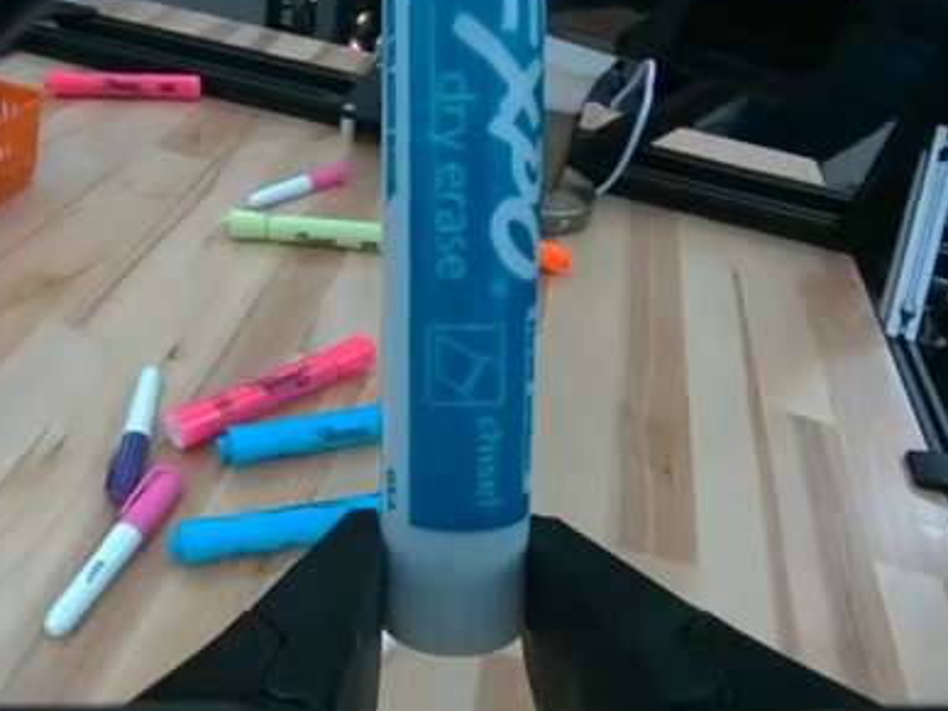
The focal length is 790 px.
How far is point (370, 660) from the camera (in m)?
0.08
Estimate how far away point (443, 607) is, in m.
0.09
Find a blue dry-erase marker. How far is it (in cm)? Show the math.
Position in the image: (465, 37)
Edges: (385, 309), (534, 310)
Apparent size = √((534 - 385)² + (310 - 309)²) = 149 px
Real size ≈ 1.6 cm
Distance from the camera = focal length · real size / apparent size = 790 · 1.6 / 149 = 8.5 cm
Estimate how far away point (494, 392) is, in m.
0.09
